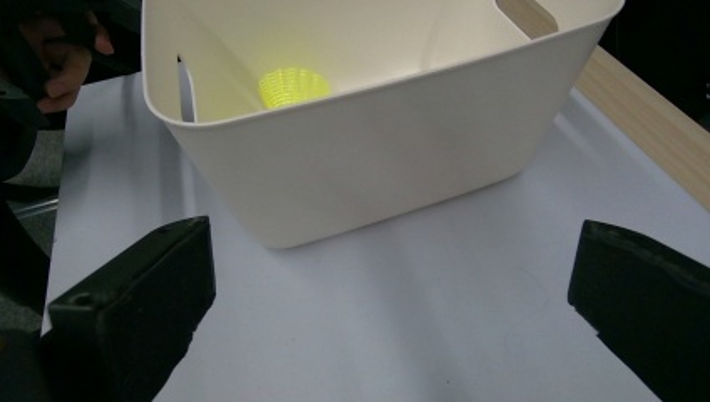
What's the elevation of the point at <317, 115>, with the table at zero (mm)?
about 138 mm

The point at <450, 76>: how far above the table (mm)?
about 141 mm

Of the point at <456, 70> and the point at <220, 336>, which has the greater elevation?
the point at <456, 70>

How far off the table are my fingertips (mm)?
about 157 mm

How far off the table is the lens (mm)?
about 257 mm

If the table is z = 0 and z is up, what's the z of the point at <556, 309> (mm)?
about 0 mm

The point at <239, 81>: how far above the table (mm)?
about 41 mm

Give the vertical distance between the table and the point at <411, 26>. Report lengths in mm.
about 49 mm

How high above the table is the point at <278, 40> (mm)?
about 67 mm

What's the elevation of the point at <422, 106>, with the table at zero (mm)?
about 124 mm

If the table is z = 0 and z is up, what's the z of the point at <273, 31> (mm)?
about 75 mm

